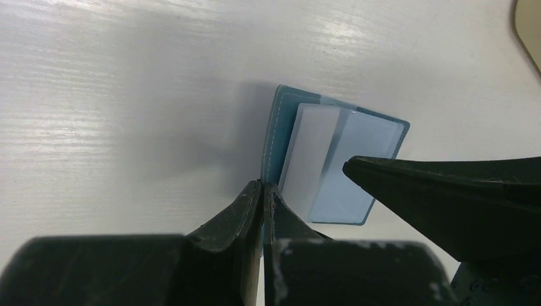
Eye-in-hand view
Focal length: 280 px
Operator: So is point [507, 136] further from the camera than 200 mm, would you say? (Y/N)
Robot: Y.
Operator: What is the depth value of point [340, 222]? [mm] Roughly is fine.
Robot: 252
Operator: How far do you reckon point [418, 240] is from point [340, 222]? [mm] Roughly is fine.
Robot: 134
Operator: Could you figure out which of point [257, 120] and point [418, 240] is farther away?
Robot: point [418, 240]
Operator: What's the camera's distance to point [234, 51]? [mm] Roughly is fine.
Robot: 164
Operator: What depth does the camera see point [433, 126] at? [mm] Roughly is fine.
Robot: 256
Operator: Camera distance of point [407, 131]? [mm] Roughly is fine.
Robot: 244
